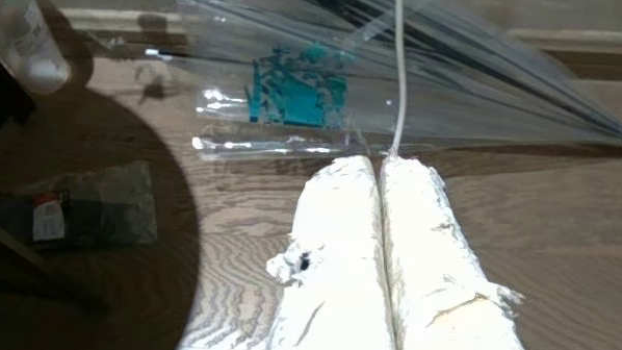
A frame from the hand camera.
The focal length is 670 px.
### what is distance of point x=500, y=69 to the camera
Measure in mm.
about 712 mm

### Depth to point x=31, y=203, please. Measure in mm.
about 801 mm

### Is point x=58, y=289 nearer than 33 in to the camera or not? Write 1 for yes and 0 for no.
1

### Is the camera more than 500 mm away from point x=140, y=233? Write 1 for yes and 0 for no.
1

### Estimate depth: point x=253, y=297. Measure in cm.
about 75.8 cm

